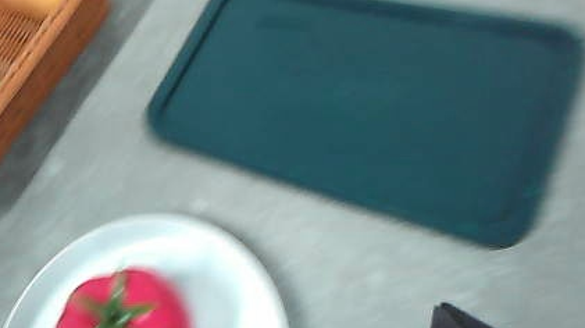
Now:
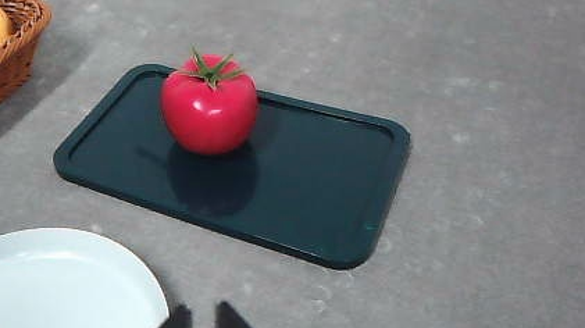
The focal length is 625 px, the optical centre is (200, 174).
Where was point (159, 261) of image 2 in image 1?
[270, 245]
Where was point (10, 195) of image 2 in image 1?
[107, 168]
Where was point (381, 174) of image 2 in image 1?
[547, 107]
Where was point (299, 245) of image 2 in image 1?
[438, 218]
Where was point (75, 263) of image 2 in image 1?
[181, 253]
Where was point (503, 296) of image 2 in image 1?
out of view
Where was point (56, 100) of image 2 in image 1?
[141, 39]
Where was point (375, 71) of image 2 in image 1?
out of view
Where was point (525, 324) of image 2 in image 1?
out of view
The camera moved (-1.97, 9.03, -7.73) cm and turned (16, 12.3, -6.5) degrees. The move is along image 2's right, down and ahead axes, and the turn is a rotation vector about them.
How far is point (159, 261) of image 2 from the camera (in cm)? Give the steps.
In image 1: (270, 245)
Lens distortion: small
Corrected for the turn = (270, 245) rotated by (-16, -12.3, 6.5) degrees = (115, 433)
Parallax in y = 433 - 261 = 172 px
Pixels from centre = 433 - 174 = 259 px
Depth = (focal length * move down - pixels from centre * move ahead) / parallax = (625 * 9.03 - 259 * (-7.73)) / 172 = (5643.75 - (-2002.07)) / 172 = 7645.82 / 172 = 44.5 cm
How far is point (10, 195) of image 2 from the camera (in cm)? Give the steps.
In image 1: (107, 168)
Lens distortion: small
Corrected for the turn = (107, 168) rotated by (-16, -12.3, 6.5) degrees = (-53, 332)
Parallax in y = 332 - 195 = 137 px
Pixels from centre = 332 - 174 = 158 px
Depth = (focal length * move down - pixels from centre * move ahead) / parallax = (625 * 9.03 - 158 * (-7.73)) / 137 = (5643.75 - (-1221.34)) / 137 = 6865.09 / 137 = 50.1 cm
